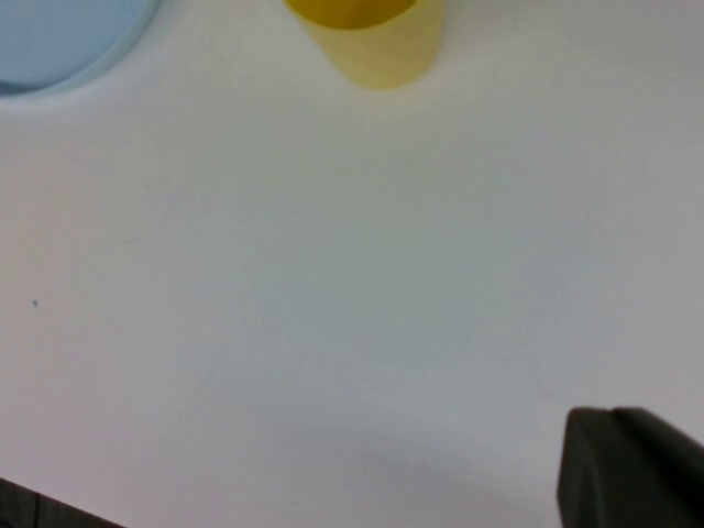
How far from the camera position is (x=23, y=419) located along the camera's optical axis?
37.7 cm

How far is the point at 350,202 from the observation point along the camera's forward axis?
34.9 centimetres

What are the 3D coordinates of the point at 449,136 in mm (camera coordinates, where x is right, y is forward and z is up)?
(54, 341, 69)

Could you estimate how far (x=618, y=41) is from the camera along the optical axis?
1.078 feet

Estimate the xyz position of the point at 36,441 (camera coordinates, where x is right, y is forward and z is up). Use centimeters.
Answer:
(-17.1, 37.4, -9.5)

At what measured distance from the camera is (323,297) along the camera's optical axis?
0.347 metres

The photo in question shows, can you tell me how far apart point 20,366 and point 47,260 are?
0.062 metres

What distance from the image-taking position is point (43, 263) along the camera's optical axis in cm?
38.4

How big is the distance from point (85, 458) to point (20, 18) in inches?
10.35

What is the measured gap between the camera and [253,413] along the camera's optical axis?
34.8 centimetres

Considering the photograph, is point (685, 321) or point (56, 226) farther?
point (56, 226)

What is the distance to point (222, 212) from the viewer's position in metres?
0.364

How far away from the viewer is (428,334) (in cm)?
33.3

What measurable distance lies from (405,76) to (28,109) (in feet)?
0.743

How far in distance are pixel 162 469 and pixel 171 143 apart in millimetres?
178

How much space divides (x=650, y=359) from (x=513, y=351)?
0.061m

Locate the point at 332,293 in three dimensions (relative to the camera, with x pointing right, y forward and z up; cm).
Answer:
(-0.5, 34.6, -1.1)

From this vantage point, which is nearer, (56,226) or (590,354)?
(590,354)

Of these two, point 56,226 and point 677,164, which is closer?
point 677,164

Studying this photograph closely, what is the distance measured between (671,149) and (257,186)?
8.13 inches

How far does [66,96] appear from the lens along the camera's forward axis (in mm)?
391
